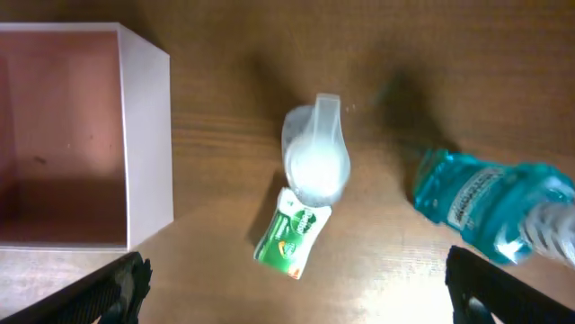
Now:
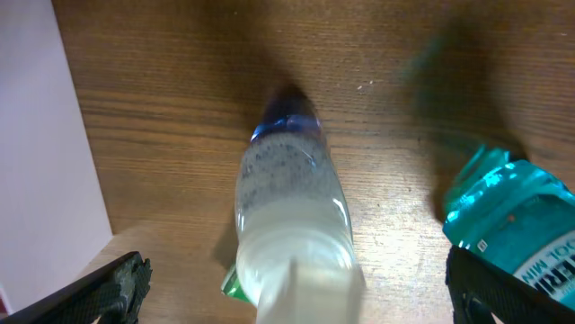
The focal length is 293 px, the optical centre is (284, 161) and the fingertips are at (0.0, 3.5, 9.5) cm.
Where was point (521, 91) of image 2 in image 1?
[447, 112]
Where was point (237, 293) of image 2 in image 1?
[266, 258]
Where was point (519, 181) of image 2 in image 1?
[454, 163]
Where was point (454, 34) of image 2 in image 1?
[400, 79]
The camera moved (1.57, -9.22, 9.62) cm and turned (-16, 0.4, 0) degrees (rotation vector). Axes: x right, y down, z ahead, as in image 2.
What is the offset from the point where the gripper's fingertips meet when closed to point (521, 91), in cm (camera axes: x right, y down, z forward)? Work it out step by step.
Match in image 1: (447, 112)
Lens distortion: small
With the camera's turn undone = (447, 112) rotated by (16, -0.4, 0) degrees = (459, 22)
Parallax in y = 22 - 91 = -69 px
Pixels from centre = 22 - 161 = -139 px
Depth = (focal length * move down - pixels from centre * move ahead) / parallax = (293 * (-9.22) - (-139) * 9.62) / (-69) = (-2701.46 - (-1337.18)) / (-69) = -1364.28 / (-69) = 19.8 cm
Right of the camera ~ 16.3 cm
Down from the camera ~ -4.7 cm
From the fingertips = (right, down, depth) - fingertips = (16.3, -4.7, 19.8) - (0.0, 3.5, 9.5) = (16.3, -8.2, 10.3) cm
Between the fingers? no
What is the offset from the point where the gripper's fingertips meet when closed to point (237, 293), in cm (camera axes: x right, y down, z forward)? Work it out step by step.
Match in image 1: (266, 258)
Lens distortion: small
With the camera's turn undone = (266, 258) rotated by (16, -0.4, 0) degrees = (265, 173)
Parallax in y = 173 - 293 = -120 px
Pixels from centre = 173 - 161 = 12 px
Depth = (focal length * move down - pixels from centre * move ahead) / parallax = (293 * (-9.22) - 12 * 9.62) / (-120) = (-2701.46 - 115.44) / (-120) = -2816.9 / (-120) = 23.5 cm
Right of the camera = (x - centre x) * depth / focal length = (237 - 284) * 23.5 / 293 = -3.8 cm
Down from the camera = (y - centre y) * depth / focal length = (293 - 161) * 23.5 / 293 = 10.6 cm
From the fingertips = (right, down, depth) - fingertips = (-3.8, 10.6, 23.5) - (0.0, 3.5, 9.5) = (-3.8, 7.1, 14.0) cm
Between the fingers? no
